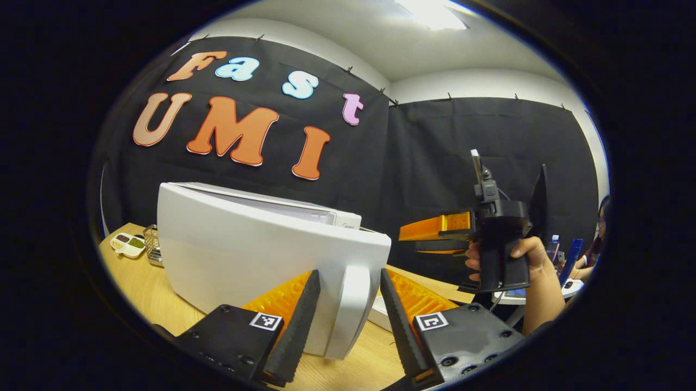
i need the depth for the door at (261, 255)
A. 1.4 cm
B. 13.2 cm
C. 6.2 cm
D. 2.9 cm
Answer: B
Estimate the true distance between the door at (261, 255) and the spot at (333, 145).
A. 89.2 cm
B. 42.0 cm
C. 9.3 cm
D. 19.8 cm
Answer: A
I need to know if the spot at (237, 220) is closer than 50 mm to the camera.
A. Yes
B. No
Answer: B
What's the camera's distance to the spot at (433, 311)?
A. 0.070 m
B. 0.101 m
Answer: A
